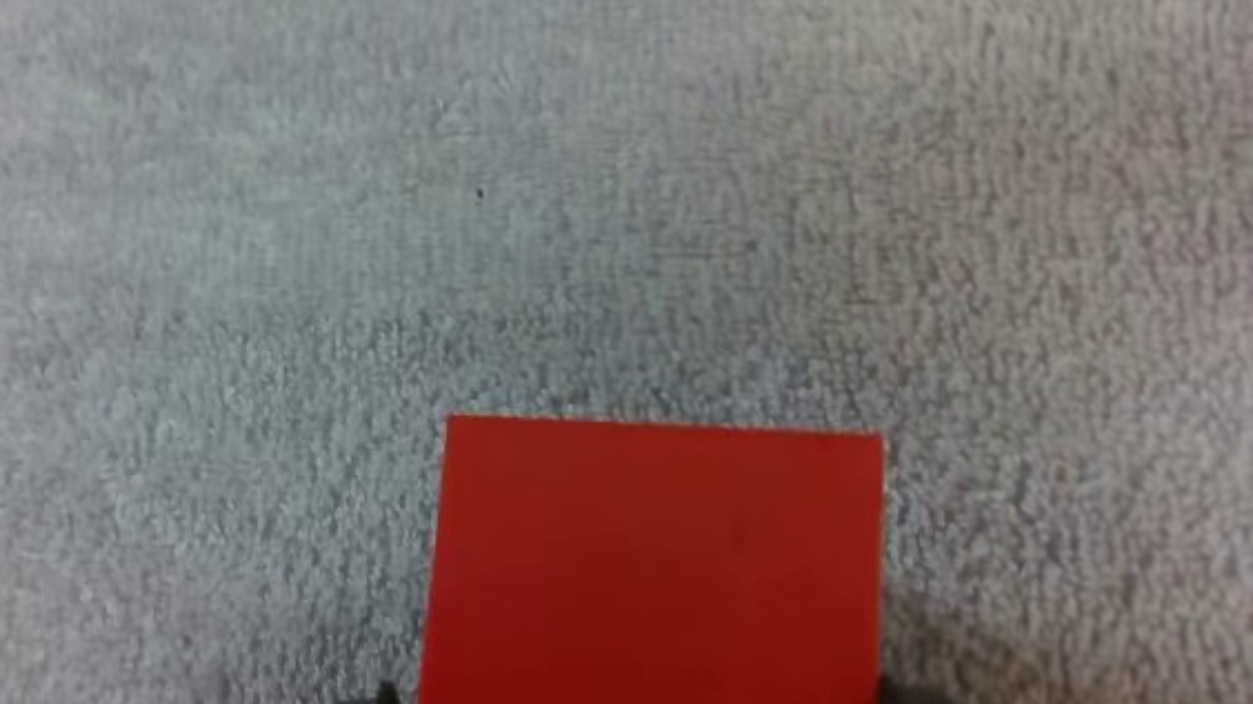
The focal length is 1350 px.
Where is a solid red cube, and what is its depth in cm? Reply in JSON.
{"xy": [647, 691], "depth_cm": 11.8}
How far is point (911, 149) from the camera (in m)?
0.209
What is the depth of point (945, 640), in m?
0.185
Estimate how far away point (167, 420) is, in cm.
22.6
